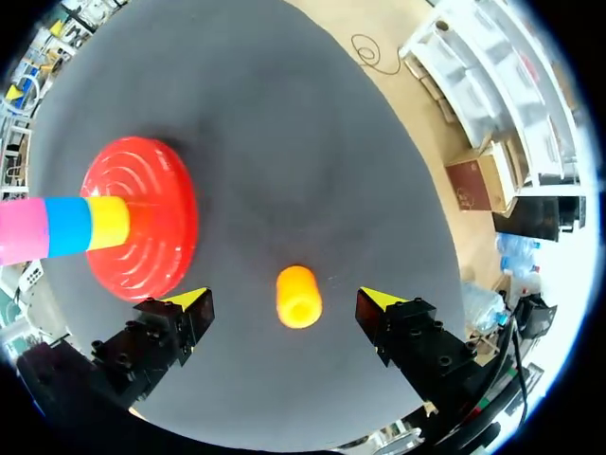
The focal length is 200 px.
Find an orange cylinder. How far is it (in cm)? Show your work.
Pixel: (299, 296)
Edge pixels: (276, 297), (321, 297)
Apparent span = 321 - 276 = 45 px
True span ~ 3.0 cm
Depth = focal length * true span / apparent span = 200 * 3.0 / 45 = 13.3 cm
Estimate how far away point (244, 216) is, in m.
0.169
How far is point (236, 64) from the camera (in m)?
0.156
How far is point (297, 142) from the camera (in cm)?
16.5
